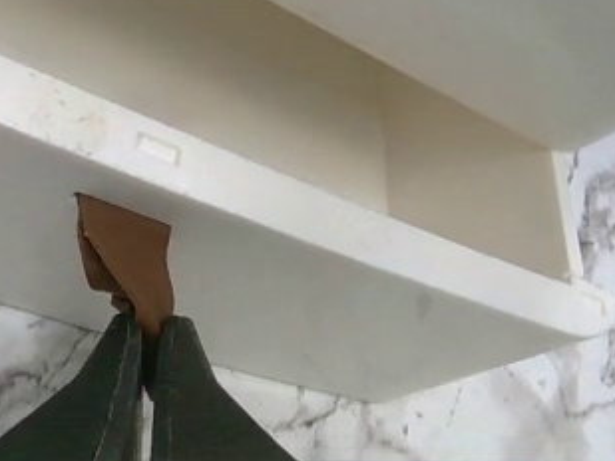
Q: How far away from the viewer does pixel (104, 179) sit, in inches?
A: approximately 5.3 in
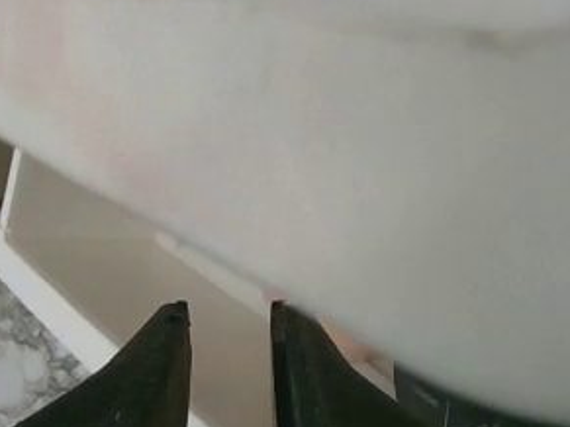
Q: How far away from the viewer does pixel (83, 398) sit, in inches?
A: approximately 3.8 in
